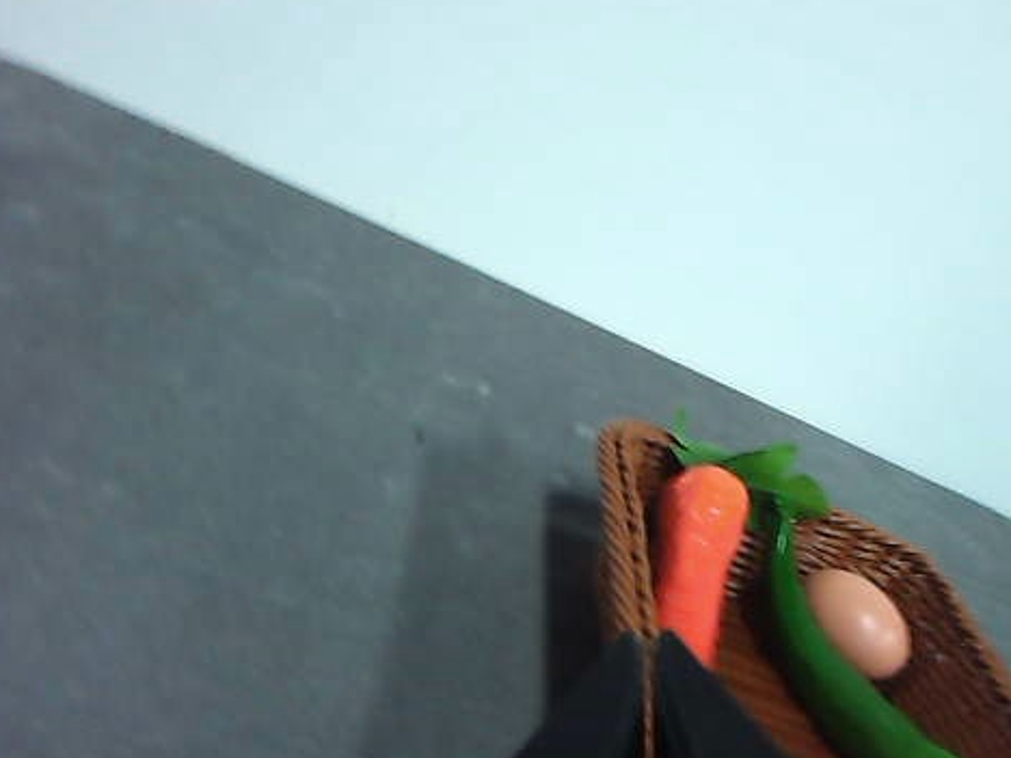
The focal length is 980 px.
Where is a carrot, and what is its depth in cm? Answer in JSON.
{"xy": [703, 512], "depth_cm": 41.7}
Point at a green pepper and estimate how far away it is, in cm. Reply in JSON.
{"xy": [884, 746], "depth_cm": 38.6}
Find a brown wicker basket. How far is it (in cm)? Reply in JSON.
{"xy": [958, 681], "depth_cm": 44.0}
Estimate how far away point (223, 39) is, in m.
0.655
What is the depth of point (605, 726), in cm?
9.5
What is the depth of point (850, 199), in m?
0.753
